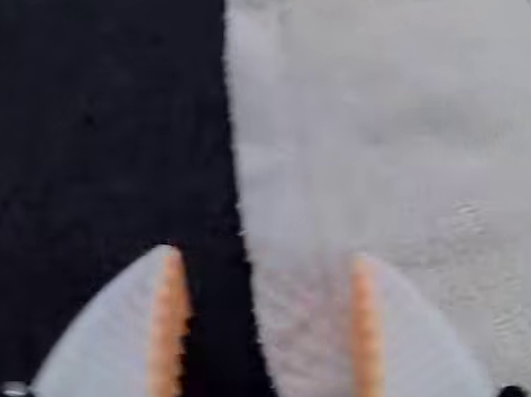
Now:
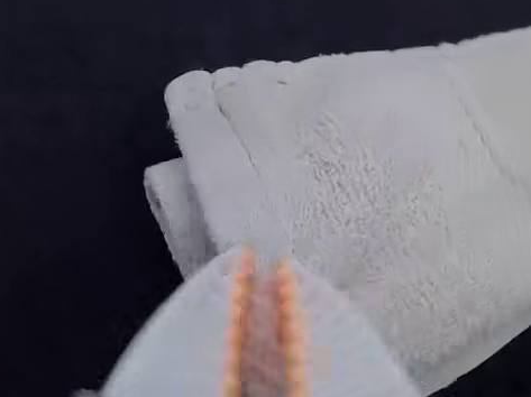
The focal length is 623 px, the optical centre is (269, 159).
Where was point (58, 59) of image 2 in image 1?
out of view
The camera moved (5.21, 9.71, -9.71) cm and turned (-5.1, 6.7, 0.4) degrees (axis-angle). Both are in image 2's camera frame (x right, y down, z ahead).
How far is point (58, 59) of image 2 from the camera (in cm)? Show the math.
In image 1: out of view, so can't triangulate
Estimated depth ≈ 18.9 cm
